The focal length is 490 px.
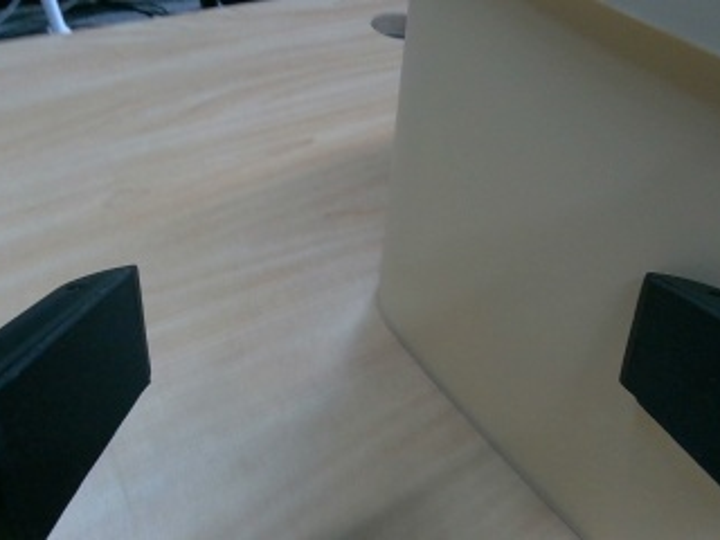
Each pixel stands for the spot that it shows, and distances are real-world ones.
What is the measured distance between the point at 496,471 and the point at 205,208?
0.544 feet

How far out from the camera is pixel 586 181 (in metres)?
0.09

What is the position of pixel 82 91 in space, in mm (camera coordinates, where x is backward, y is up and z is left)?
(-287, 108, 168)

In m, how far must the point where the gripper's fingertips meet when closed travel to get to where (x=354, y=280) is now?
0.09

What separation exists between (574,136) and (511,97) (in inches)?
0.63

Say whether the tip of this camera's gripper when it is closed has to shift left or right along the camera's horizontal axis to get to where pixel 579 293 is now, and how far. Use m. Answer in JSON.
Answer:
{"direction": "right", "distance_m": 0.040}

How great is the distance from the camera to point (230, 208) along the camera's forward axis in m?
0.23

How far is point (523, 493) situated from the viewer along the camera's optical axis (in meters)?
0.15

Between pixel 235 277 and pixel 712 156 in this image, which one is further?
pixel 235 277

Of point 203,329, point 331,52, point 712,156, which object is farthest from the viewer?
point 331,52

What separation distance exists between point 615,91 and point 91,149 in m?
0.25

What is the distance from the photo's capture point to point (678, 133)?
0.260 ft

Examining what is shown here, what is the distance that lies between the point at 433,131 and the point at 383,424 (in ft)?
0.32

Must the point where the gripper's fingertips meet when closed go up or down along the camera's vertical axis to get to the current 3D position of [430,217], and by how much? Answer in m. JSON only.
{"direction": "up", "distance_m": 0.024}

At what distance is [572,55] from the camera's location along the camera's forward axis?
8.9cm

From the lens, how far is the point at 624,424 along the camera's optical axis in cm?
10.4

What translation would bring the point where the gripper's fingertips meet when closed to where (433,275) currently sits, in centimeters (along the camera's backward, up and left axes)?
(-4.8, 0.6, -1.9)

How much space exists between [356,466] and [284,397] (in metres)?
0.03

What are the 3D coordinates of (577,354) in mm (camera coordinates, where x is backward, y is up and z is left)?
(-110, -19, -48)

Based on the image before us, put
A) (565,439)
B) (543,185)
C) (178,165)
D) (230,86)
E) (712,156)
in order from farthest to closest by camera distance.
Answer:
1. (230,86)
2. (178,165)
3. (565,439)
4. (543,185)
5. (712,156)

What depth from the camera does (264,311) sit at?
193mm

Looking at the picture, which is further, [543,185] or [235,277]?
[235,277]

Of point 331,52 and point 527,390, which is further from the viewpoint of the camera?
point 331,52

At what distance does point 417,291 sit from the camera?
171 mm

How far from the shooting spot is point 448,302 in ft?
0.52

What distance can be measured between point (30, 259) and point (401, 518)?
17.9 cm

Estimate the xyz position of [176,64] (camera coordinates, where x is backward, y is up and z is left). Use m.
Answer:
(-0.317, 0.136, 0.122)
